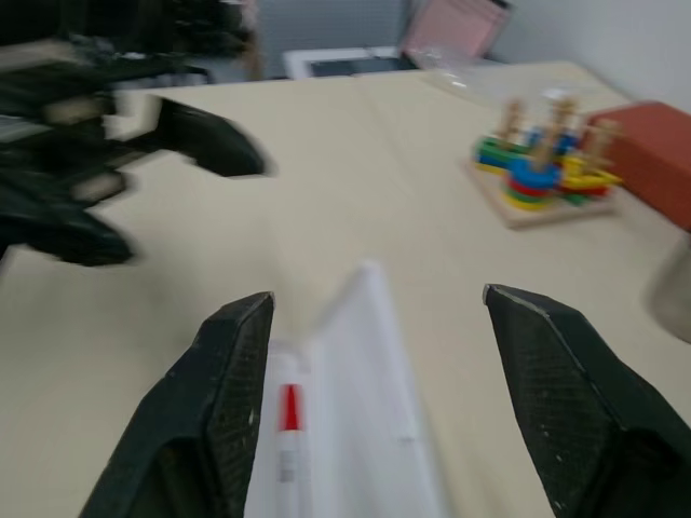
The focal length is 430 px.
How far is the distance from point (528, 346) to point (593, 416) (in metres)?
0.021

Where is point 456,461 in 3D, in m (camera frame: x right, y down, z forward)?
(0.068, 0.118, 0.247)

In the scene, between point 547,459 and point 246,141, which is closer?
point 547,459

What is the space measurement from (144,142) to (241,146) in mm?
50

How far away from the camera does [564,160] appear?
46.2cm

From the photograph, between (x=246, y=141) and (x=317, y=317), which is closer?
(x=246, y=141)

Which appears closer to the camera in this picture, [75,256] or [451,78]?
[75,256]

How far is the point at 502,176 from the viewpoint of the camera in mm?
475

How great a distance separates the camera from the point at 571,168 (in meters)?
0.446

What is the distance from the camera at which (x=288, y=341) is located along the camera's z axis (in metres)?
0.311

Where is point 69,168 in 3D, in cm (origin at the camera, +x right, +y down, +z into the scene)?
(-11.3, -3.8, 17.6)

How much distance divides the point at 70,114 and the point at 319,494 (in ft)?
0.737

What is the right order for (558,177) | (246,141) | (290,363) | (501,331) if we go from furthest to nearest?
(558,177) → (290,363) → (246,141) → (501,331)

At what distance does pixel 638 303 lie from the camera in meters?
0.360

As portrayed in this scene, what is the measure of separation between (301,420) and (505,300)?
7.97 inches

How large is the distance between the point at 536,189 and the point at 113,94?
0.376 meters

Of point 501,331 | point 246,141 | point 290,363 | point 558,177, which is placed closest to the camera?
point 501,331

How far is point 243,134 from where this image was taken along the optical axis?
0.658 feet

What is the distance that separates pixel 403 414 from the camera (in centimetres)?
18.2

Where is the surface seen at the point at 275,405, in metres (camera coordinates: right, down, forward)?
(-0.042, 0.095, 0.275)

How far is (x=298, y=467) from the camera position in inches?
9.72

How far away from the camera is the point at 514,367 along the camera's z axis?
87 millimetres

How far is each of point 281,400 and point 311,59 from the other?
1.090 meters
